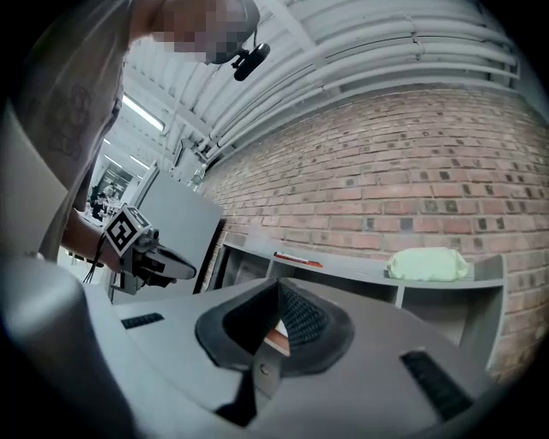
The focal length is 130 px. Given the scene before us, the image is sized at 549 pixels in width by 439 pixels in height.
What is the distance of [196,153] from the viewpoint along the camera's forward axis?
2.066 m

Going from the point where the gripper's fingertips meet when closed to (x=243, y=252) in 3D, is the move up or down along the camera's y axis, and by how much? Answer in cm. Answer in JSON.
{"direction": "down", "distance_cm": 13.4}

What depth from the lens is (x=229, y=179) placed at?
1346 mm

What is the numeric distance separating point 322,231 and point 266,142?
1.137 metres

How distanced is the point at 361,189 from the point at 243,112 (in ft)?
4.898

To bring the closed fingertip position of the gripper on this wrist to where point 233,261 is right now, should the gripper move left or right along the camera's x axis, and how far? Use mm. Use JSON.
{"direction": "left", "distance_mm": 216}

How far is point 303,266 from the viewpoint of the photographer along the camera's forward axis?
0.295 meters

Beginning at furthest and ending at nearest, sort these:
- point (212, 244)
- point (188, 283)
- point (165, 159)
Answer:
point (165, 159)
point (212, 244)
point (188, 283)

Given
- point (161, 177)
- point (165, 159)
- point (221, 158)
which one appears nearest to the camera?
point (161, 177)

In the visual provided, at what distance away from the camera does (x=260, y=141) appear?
1348 millimetres

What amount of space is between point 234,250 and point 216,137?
1.769 m

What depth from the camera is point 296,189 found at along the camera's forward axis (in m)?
0.639

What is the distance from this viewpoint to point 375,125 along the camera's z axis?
1.630 feet

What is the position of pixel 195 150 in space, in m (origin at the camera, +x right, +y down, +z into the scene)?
(-1.593, -1.238, 2.027)

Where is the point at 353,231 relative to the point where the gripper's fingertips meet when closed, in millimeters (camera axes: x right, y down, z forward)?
(251, -4, 284)

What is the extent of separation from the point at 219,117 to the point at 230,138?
23.83 inches

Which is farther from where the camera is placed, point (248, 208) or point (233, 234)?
point (248, 208)

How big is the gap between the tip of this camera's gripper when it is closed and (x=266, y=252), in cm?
32.2

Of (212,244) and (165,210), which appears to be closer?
(165,210)

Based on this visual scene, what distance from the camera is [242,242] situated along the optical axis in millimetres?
627

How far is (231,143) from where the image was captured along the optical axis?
61.07 inches

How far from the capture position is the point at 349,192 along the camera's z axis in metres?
0.456

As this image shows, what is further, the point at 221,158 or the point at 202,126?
the point at 221,158

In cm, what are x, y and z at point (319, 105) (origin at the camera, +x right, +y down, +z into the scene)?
(36.7, -102.7, 94.7)

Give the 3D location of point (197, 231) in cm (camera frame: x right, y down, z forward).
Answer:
(-53.0, 10.3, 75.1)

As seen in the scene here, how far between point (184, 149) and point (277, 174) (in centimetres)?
252.1

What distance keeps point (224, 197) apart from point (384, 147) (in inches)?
49.86
